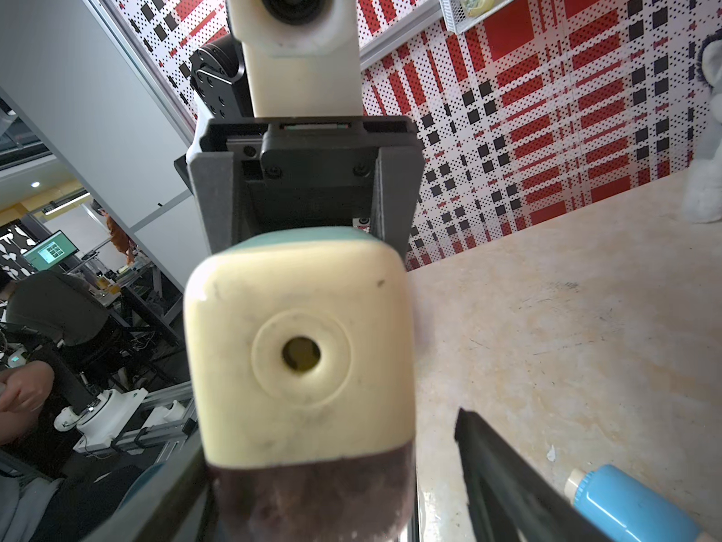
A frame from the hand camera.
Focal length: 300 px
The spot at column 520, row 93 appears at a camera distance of 580 millimeters.
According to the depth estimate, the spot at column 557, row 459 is 350 millimeters from the camera.
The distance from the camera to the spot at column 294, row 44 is 89 millimeters.
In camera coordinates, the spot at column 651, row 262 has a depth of 471 millimeters.
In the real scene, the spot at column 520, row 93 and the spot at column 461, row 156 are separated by 137 millimeters, point to point.
